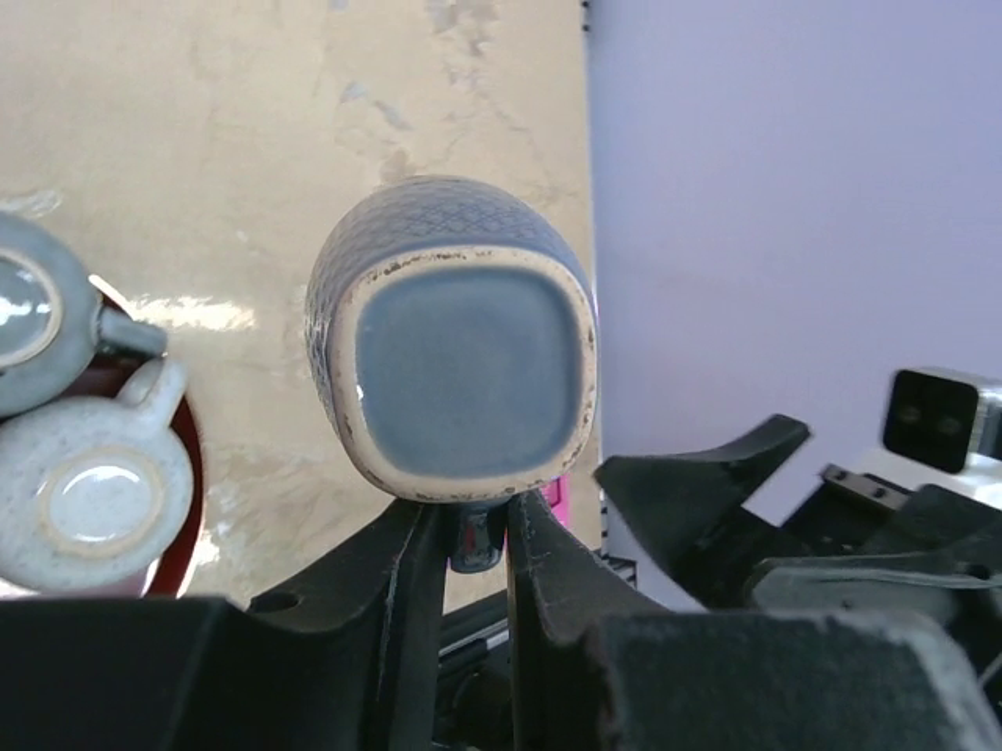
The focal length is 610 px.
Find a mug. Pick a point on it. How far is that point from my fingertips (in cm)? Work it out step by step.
Where the fingertips would meet: pixel (477, 481), depth ≈ 14.8 cm
Mug: pixel (96, 470), depth ≈ 28.2 cm
Forward = object depth − fingertip depth = 28.2 − 14.8 = 13.4 cm
Right of the fingertips ≈ -18.6 cm
Down from the fingertips ≈ 1.8 cm
Total distance = √(forward² + right² + down²) = √(13.4² + (-18.6)² + 1.8²) = 23.0 cm
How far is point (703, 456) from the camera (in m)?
0.277
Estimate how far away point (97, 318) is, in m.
0.293
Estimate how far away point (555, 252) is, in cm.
9.7
